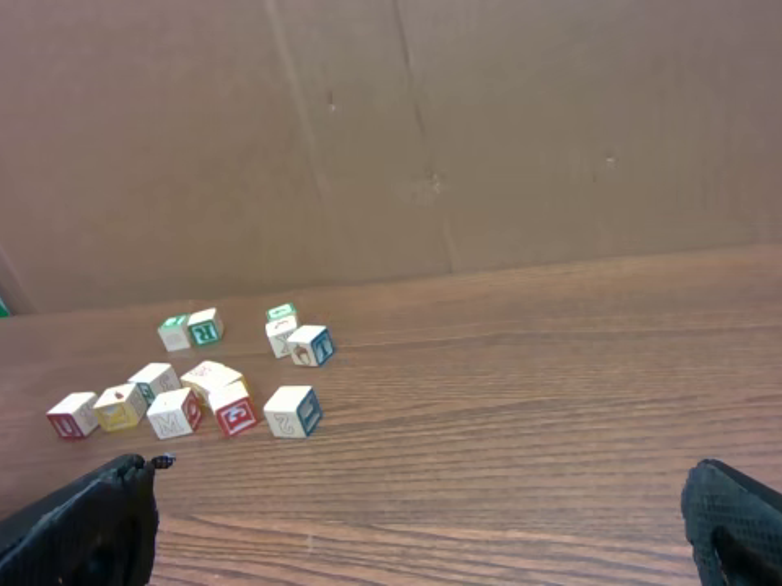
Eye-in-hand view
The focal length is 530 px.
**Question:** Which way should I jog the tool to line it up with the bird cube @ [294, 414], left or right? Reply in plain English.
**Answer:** For the bird cube @ [294, 414], it's left.

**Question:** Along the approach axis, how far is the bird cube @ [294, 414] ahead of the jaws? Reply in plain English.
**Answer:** The bird cube @ [294, 414] is 0.264 meters ahead.

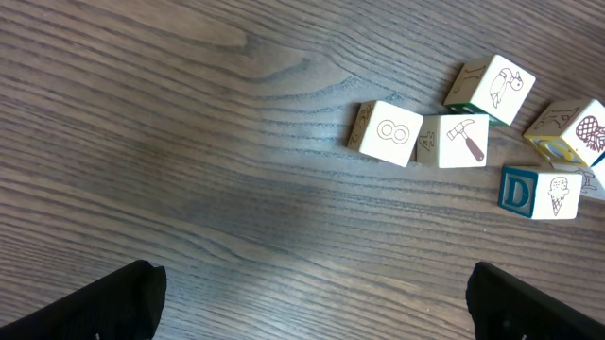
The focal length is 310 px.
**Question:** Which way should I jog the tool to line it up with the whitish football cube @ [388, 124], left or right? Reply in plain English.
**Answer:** For the whitish football cube @ [388, 124], it's right.

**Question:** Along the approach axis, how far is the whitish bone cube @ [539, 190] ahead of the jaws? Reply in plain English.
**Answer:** The whitish bone cube @ [539, 190] is 0.093 meters ahead.

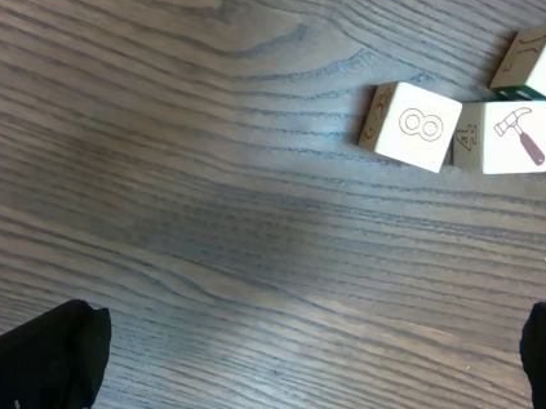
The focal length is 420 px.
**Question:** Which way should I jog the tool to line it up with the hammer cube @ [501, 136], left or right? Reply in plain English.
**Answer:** For the hammer cube @ [501, 136], it's right.

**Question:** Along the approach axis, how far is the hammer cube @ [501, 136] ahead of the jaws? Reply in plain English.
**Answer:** The hammer cube @ [501, 136] is 0.093 meters ahead.

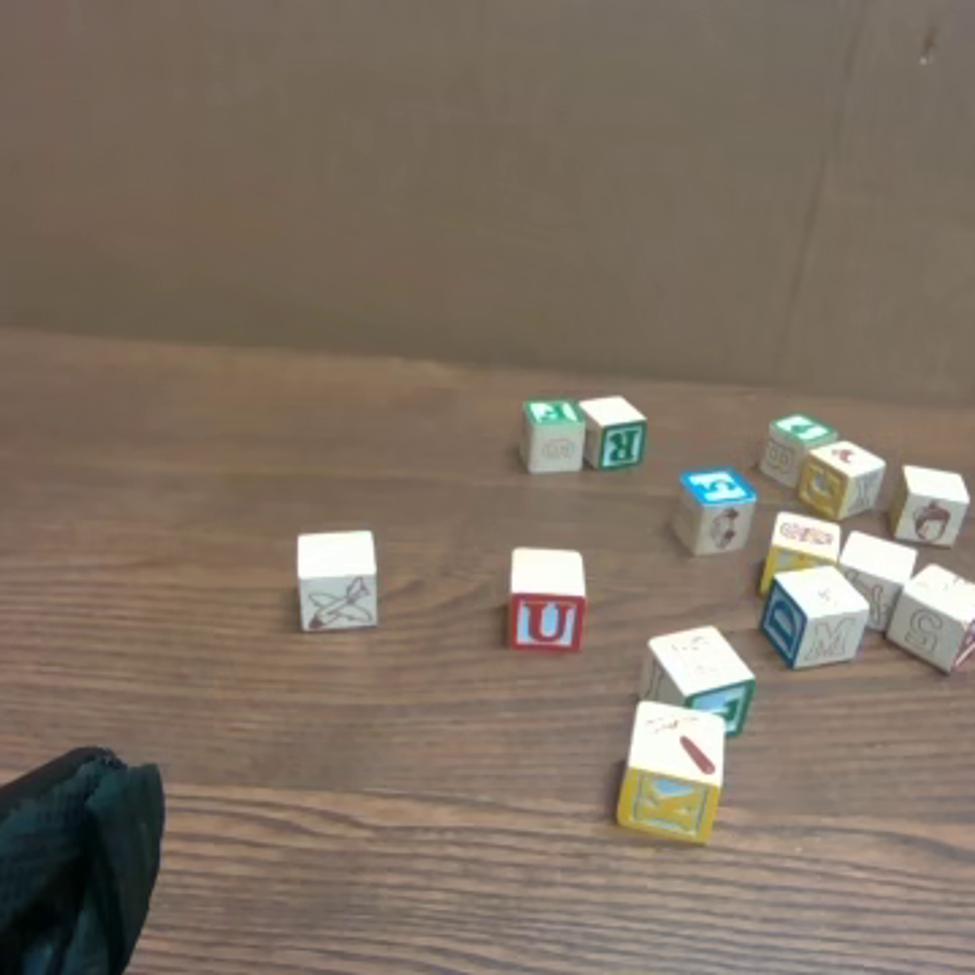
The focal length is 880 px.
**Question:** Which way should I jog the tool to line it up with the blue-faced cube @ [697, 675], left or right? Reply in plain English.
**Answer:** For the blue-faced cube @ [697, 675], it's right.

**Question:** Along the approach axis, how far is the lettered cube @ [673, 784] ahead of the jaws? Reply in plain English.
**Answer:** The lettered cube @ [673, 784] is 0.135 meters ahead.

